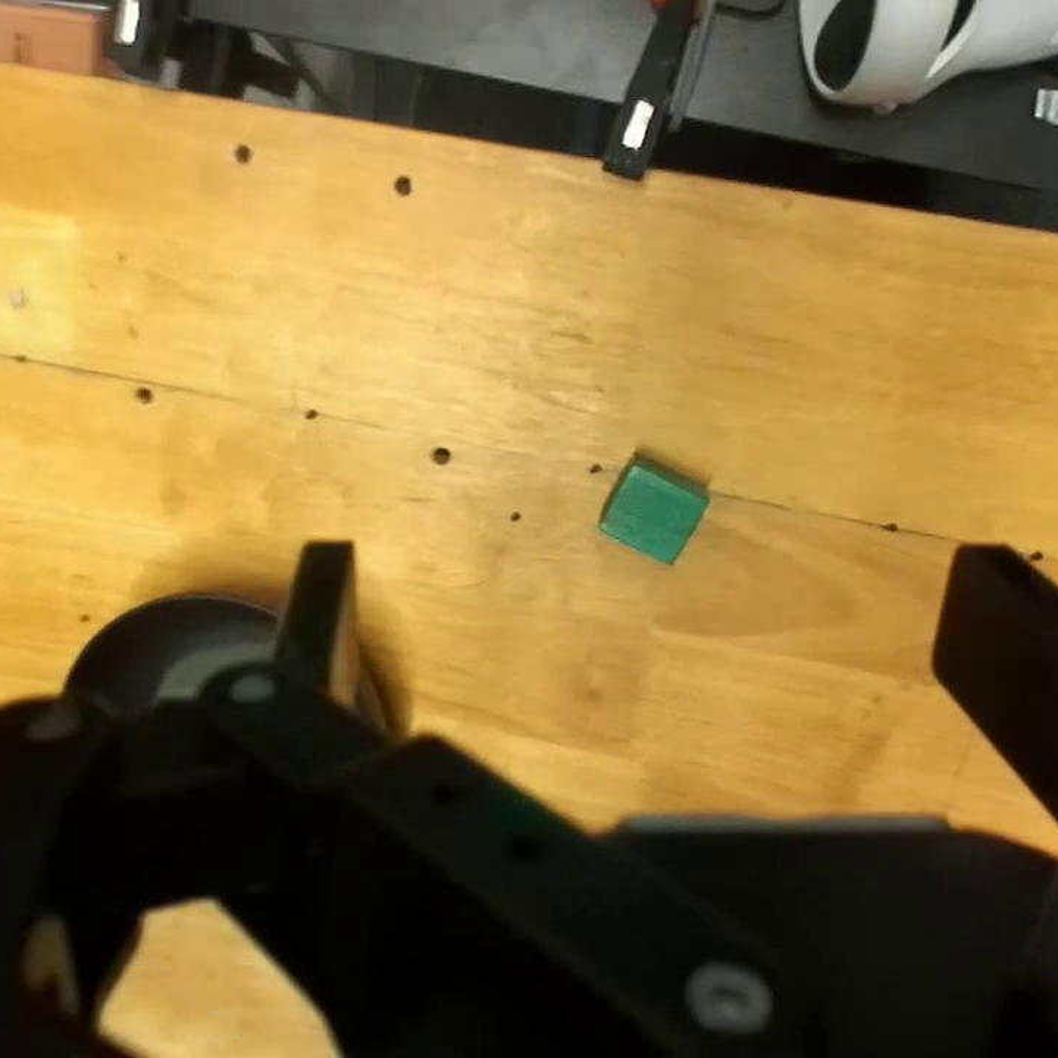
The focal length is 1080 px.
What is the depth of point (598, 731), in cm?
56.0
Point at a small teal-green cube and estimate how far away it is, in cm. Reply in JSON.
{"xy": [660, 501], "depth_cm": 50.2}
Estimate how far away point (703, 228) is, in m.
0.490
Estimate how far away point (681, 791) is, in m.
0.561
